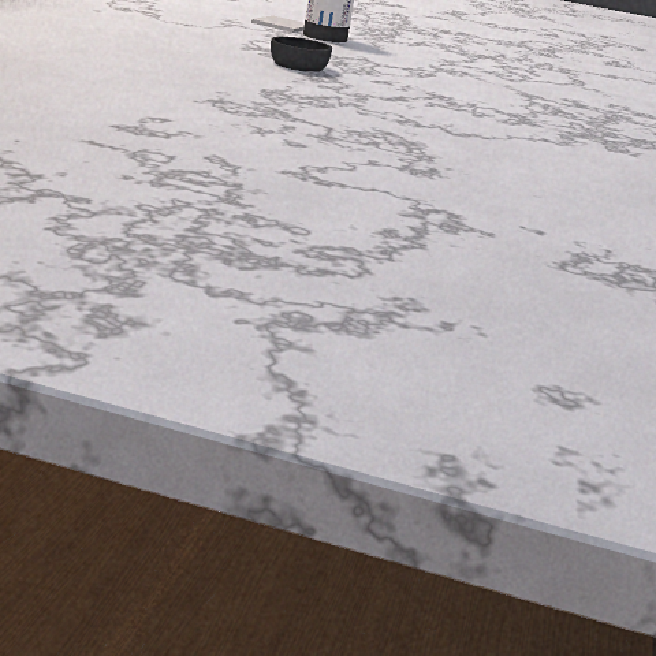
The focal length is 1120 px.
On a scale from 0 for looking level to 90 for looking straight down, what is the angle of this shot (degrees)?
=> 23
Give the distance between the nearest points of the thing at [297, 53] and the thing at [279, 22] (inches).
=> 5.7
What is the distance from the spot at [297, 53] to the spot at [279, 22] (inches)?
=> 8.8
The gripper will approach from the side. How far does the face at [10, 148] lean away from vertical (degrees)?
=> 90
